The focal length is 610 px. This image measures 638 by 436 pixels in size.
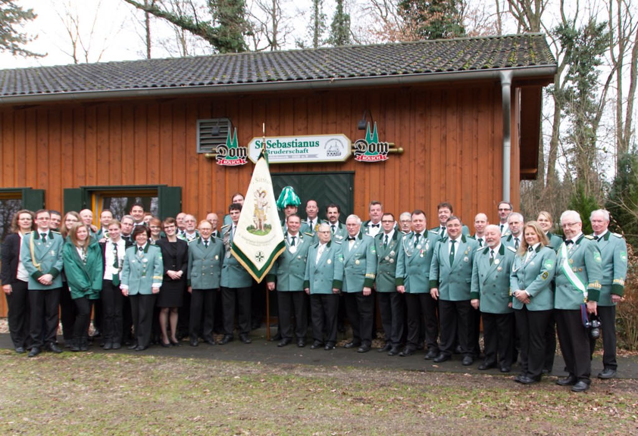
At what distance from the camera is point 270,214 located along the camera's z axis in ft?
26.8

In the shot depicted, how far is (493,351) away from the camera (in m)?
6.71

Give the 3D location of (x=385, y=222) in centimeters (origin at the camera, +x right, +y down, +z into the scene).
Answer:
(84, 6, 775)

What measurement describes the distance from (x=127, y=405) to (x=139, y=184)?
17.1 ft

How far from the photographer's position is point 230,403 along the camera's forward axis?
18.0 feet

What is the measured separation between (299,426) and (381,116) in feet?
18.2

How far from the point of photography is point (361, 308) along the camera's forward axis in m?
7.83

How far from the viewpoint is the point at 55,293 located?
25.3 ft

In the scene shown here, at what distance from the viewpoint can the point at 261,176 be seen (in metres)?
8.37

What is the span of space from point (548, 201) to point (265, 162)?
1869 cm

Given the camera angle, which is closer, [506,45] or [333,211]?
[333,211]

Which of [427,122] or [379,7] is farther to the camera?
[379,7]

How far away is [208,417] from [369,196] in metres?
4.91

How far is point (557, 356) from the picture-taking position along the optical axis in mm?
7355

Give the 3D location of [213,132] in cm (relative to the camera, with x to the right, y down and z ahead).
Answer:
(-166, -134, 966)

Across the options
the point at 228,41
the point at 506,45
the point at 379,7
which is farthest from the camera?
the point at 379,7

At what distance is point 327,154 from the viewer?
30.7 feet

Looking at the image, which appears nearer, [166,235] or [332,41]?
[166,235]

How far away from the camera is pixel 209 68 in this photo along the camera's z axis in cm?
1134

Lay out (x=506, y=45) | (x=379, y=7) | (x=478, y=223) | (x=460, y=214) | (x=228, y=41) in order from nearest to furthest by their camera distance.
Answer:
(x=478, y=223)
(x=460, y=214)
(x=506, y=45)
(x=228, y=41)
(x=379, y=7)

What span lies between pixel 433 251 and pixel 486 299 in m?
0.96

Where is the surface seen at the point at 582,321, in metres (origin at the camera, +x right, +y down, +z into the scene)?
(2.53, 0.99, 5.89)

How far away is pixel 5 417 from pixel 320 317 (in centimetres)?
389
